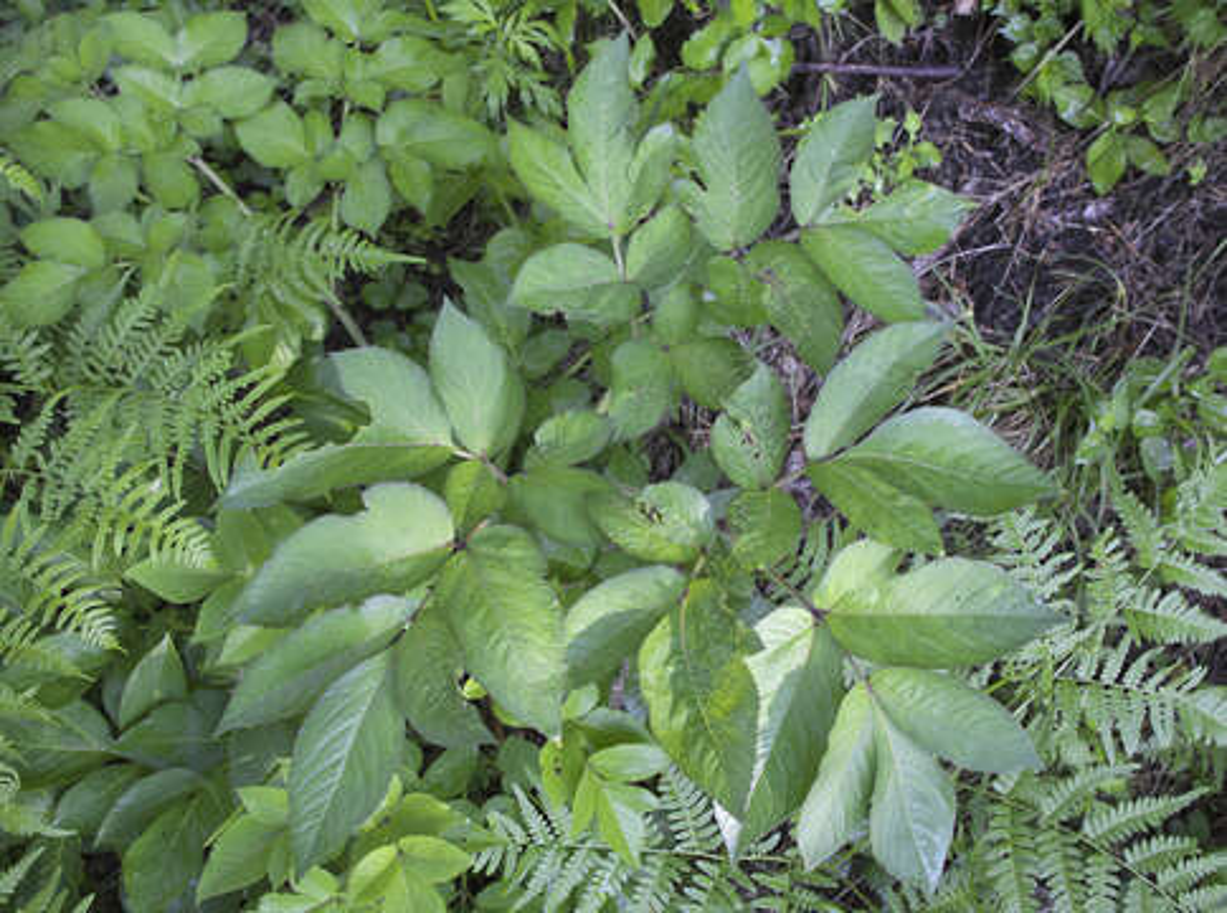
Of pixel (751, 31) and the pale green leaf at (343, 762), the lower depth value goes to the pale green leaf at (343, 762).
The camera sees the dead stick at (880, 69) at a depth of 99.0 centimeters.
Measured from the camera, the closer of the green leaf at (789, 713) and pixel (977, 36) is the green leaf at (789, 713).
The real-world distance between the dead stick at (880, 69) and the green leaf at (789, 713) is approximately 72.1 centimeters.
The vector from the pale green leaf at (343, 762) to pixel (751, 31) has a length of 72.9 centimeters.
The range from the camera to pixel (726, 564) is 53.2 centimeters.
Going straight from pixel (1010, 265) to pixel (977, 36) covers 22.7 centimeters.
